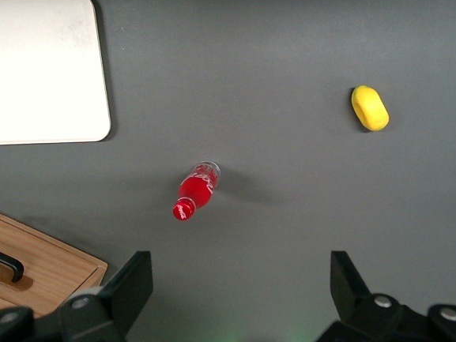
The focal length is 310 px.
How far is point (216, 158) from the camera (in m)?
0.598
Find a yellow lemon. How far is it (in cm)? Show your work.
Position in the image: (370, 107)
Edge pixels: (358, 86), (379, 129)
Size in the image = sqrt((379 - 358)**2 + (129 - 86)**2) = 48 px
Actual size ~ 8.6 cm
Depth = focal length * actual size / size in the image = 310 * 8.6 / 48 = 55.5 cm
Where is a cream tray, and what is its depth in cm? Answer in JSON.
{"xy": [48, 65], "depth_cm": 56.0}
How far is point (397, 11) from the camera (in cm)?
54.1
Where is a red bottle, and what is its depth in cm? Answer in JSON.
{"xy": [195, 190], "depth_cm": 46.4}
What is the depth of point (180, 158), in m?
0.598
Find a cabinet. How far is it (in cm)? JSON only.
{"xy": [48, 272], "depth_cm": 56.3}
